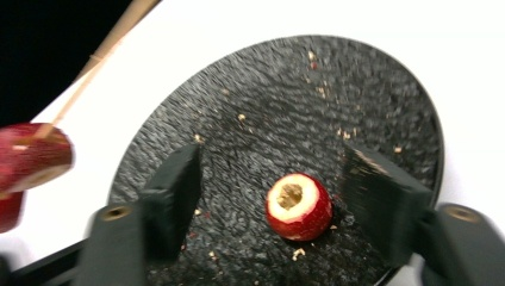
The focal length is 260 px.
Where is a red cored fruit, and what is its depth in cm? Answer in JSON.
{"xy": [299, 203], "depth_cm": 11.4}
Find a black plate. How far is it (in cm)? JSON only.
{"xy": [272, 107], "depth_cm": 18.7}
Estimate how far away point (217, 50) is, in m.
0.297
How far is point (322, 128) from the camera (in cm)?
15.8
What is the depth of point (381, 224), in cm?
7.4
